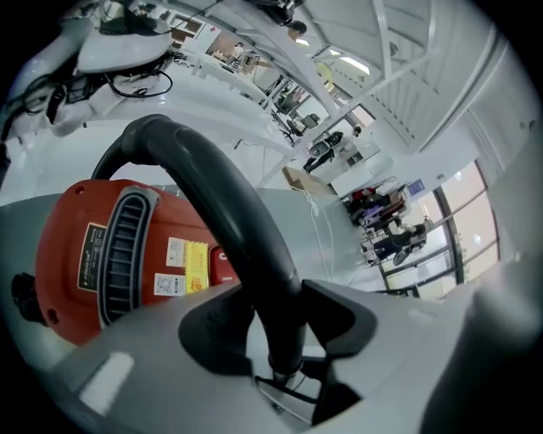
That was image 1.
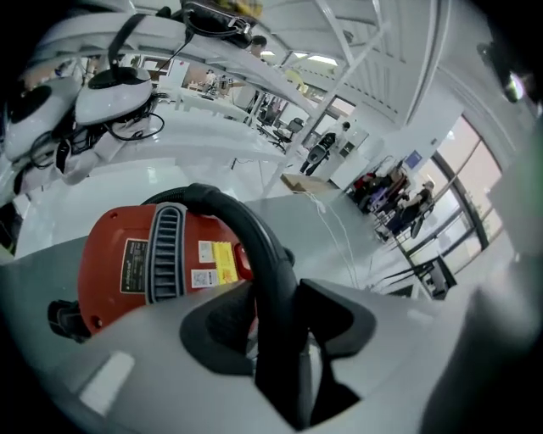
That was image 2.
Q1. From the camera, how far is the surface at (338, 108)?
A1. 10.4 feet.

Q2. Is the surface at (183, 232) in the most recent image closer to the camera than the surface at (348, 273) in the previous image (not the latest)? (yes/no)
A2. Yes.

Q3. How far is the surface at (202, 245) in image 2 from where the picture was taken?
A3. 0.5 feet.

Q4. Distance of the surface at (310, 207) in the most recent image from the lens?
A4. 4.6 feet.

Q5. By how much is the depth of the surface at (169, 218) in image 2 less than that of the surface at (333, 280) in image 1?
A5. 3.3 feet.

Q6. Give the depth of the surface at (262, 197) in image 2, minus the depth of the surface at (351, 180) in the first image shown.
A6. -6.3 feet.

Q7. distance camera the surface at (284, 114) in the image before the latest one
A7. 12.0 feet.

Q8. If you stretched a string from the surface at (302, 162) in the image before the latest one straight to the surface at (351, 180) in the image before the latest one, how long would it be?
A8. 4.6 feet.

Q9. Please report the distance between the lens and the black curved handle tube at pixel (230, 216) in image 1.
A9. 0.2 feet.

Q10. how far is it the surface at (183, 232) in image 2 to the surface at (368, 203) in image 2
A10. 12.0 feet.

